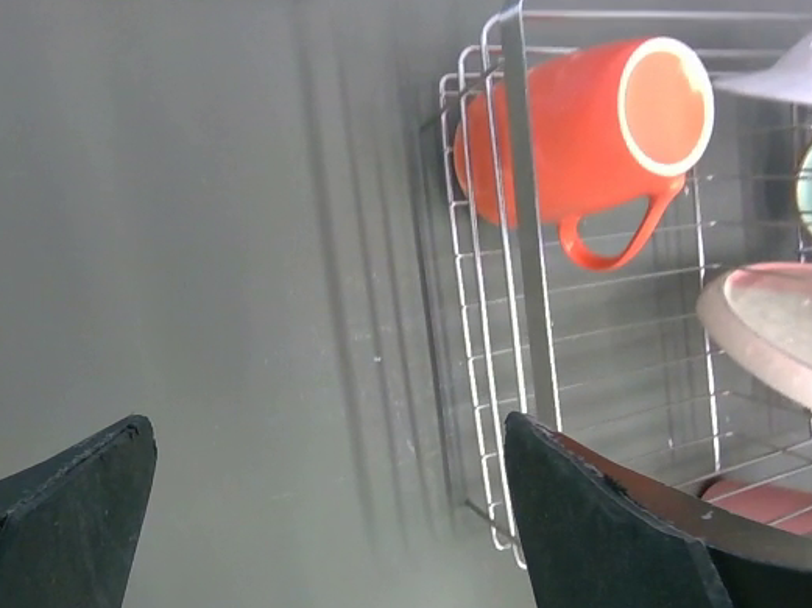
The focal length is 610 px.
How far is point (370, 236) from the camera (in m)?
0.353
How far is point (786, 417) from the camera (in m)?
0.494
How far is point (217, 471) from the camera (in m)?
0.329
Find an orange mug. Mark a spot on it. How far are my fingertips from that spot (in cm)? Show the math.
Where the fingertips would meet: at (326, 430), depth ≈ 14.9 cm
Orange mug: at (621, 109), depth ≈ 25.1 cm
Forward = object depth − fingertip depth = 25.1 − 14.9 = 10.2 cm
Right of the fingertips ≈ 12.3 cm
Down from the fingertips ≈ -12.0 cm
Straight-line distance = √(forward² + right² + down²) = √(10.2² + 12.3² + (-12.0)²) = 20.0 cm
